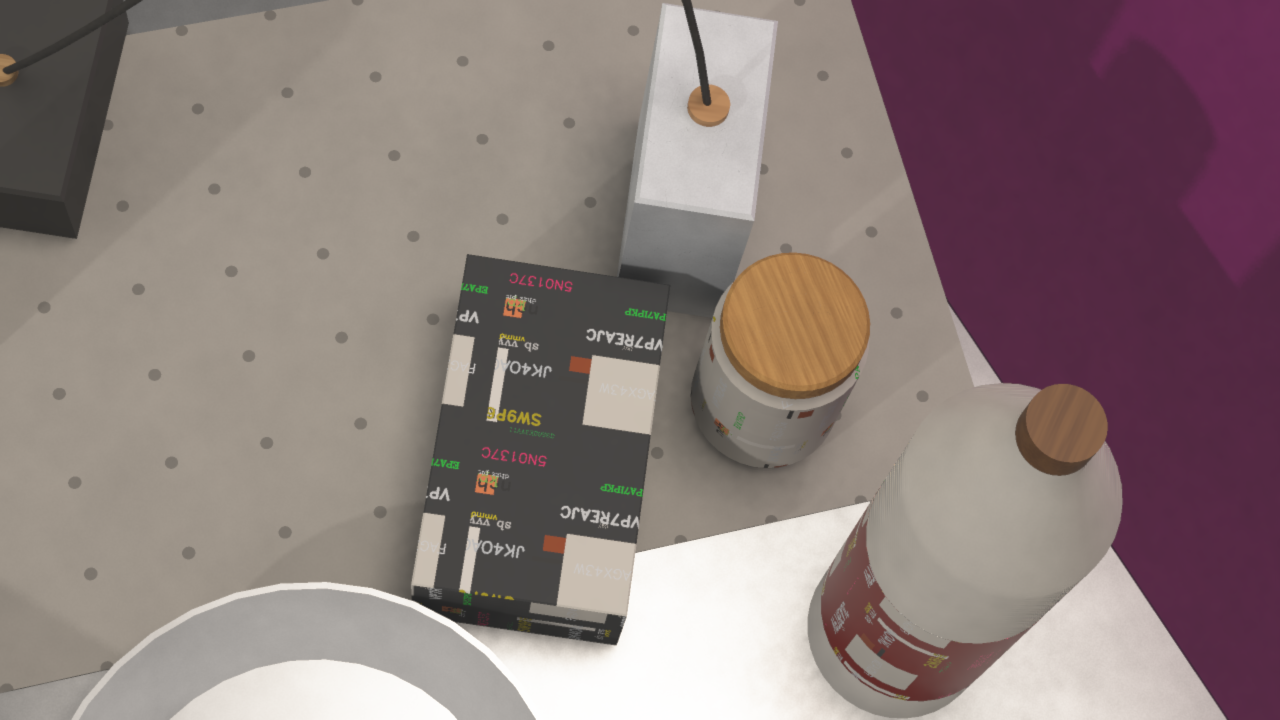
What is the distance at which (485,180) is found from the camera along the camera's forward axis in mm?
1156

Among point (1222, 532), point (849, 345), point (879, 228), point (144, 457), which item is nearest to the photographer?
point (849, 345)

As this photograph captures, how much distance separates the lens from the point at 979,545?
2.781 ft

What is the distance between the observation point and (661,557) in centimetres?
109.4

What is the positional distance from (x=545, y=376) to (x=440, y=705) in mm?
164

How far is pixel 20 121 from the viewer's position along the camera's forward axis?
109.1 cm

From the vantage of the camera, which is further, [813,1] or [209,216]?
[813,1]

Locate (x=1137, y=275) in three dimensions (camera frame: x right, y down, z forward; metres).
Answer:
(0.308, -0.052, 1.376)

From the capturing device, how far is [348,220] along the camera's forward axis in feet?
3.74

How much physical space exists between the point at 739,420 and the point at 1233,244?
1.191 feet

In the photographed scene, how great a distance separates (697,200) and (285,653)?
0.948 ft

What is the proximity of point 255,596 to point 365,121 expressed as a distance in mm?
273

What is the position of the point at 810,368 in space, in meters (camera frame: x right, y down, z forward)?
(0.078, 0.004, 1.014)

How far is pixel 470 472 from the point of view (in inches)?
40.83

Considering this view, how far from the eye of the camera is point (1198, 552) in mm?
1480

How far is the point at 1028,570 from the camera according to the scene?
851 mm

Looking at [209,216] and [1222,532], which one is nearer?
[209,216]
